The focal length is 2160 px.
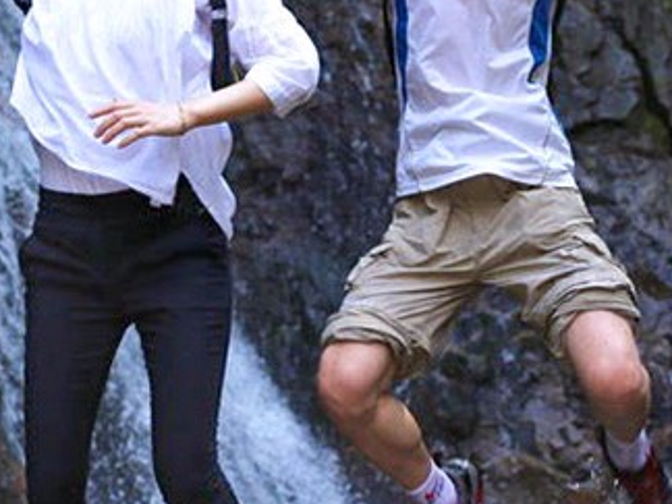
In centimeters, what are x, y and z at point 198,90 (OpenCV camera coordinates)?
(-30, -35, 469)

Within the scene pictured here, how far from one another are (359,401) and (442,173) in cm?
60

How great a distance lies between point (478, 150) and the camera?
5.34 metres

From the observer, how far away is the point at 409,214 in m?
5.53

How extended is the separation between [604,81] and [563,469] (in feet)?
7.40

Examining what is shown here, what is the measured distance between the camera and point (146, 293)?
4.65m

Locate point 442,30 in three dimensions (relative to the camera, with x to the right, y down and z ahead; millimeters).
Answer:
(259, -542, 5312)

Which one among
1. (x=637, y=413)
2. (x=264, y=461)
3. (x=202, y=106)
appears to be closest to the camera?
(x=202, y=106)

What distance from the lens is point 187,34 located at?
4672 mm

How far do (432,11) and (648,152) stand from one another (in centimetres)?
671

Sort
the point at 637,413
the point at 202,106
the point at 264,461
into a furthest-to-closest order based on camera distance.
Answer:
the point at 264,461, the point at 637,413, the point at 202,106

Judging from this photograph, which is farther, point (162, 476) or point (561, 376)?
point (561, 376)

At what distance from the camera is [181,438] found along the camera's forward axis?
4.58 meters

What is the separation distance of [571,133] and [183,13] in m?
7.40

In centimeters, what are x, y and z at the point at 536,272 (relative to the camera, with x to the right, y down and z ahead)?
(49, 5, 537)

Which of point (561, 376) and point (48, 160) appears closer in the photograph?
point (48, 160)

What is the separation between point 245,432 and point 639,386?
18.6 feet

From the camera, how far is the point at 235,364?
11.0 metres

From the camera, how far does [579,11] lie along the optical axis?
12114 millimetres

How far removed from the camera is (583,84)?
472 inches

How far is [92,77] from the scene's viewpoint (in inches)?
182

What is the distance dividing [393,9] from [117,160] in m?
1.10

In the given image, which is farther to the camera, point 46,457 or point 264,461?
point 264,461
